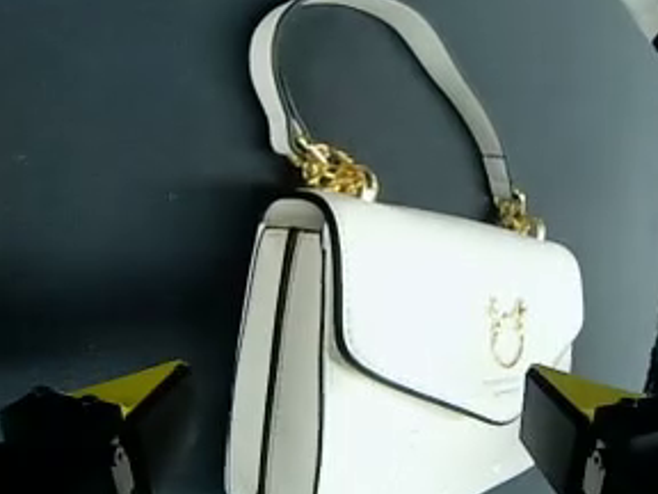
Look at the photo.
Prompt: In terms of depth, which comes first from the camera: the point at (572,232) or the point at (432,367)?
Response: the point at (432,367)

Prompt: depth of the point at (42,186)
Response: 5.4 inches

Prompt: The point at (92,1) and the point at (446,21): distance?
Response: 7.5 inches

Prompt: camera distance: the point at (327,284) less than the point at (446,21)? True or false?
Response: true

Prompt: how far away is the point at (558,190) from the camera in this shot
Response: 13.9 inches

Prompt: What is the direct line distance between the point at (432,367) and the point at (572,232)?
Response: 10.6 inches

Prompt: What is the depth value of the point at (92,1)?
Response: 5.3 inches

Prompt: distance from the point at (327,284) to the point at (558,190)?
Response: 10.9 inches

